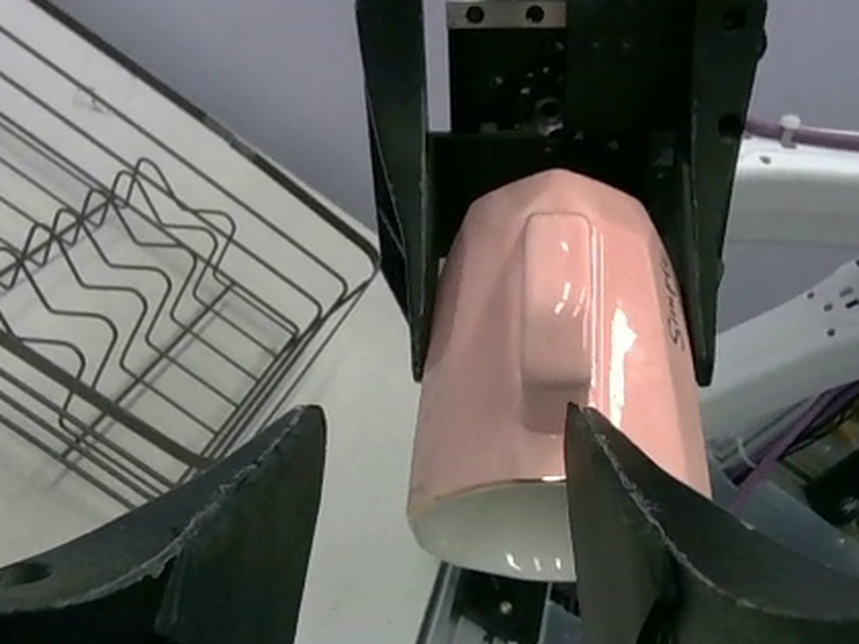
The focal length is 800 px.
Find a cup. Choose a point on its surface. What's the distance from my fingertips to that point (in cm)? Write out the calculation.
Where the fingertips would meet: at (437, 458), depth ≈ 14.8 cm
Cup: at (561, 385), depth ≈ 19.0 cm
Forward = object depth - fingertip depth = 19.0 - 14.8 = 4.2 cm
Right of the fingertips ≈ 2.7 cm
Down from the fingertips ≈ -1.1 cm
Distance = sqrt(forward^2 + right^2 + down^2) = sqrt(4.2^2 + 2.7^2 + (-1.1)^2) = 5.1 cm
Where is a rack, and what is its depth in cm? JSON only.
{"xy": [82, 301], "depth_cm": 55.1}
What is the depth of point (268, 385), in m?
0.596
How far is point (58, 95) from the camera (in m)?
0.673
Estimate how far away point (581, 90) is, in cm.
27.0
